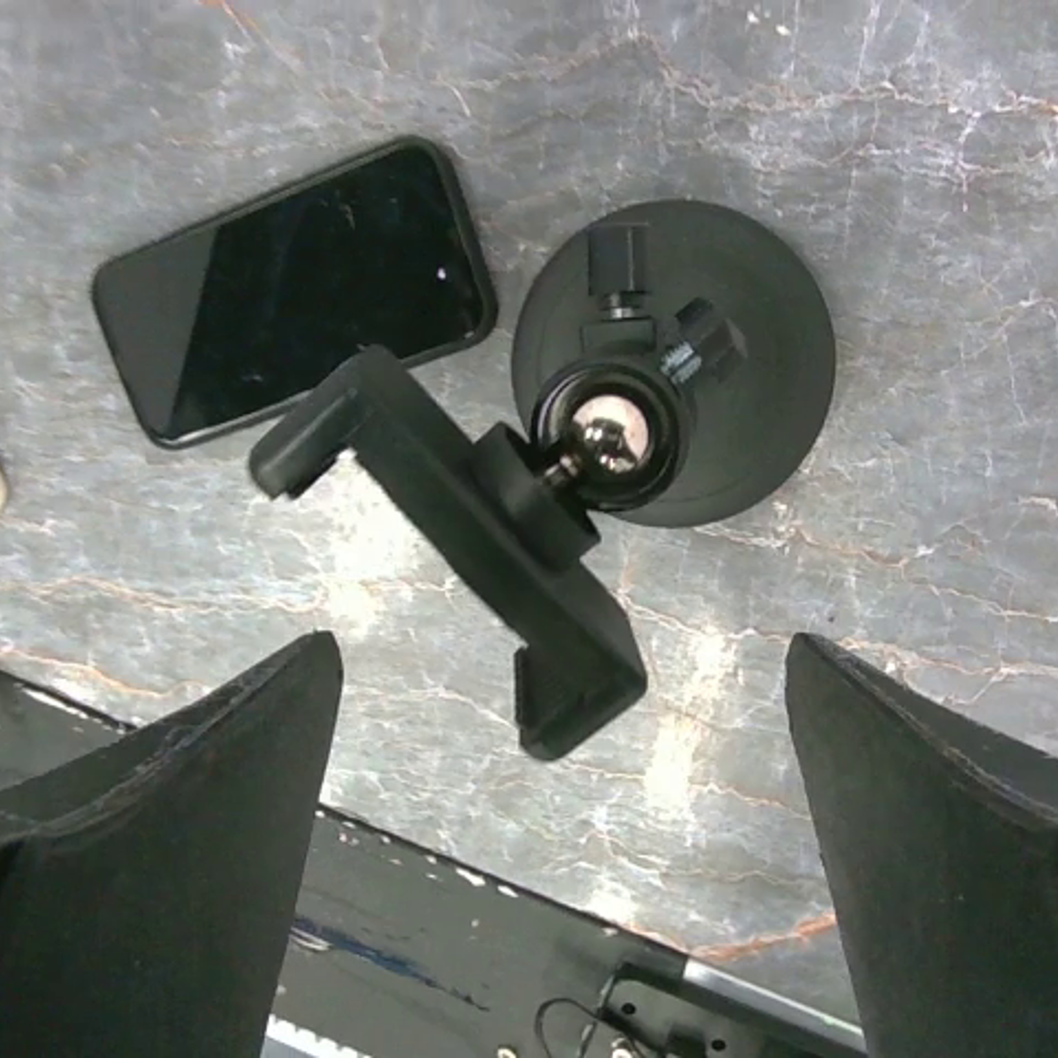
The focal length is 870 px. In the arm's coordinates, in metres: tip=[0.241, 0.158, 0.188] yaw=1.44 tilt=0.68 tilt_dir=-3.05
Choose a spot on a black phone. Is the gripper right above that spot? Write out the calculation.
Black phone: pixel (228, 318)
Spot straight below the gripper: (562, 651)
Gap right in the picture ≈ -0.157 m
Gap up in the picture ≈ 0.064 m
Picture right, in the arm's axes = (cos(yaw), sin(yaw)) = (cos(1.44), sin(1.44)) = (0.130, 0.991)
Picture up, in the arm's axes = (-sin(yaw), cos(yaw)) = (-0.991, 0.130)
Move = gap right · picture right + gap up · picture up = -0.157 · (0.130, 0.991) + 0.064 · (-0.991, 0.130) = (-0.084, -0.147) m
New position = tip + move = (0.241, 0.158) + (-0.084, -0.147) = (0.157, 0.011) m
Length of the move = √((-0.084)² + (-0.147)²) = 0.169 m
Lined up (within 0.02 m)? 0.169 ≥ 0.02, so no
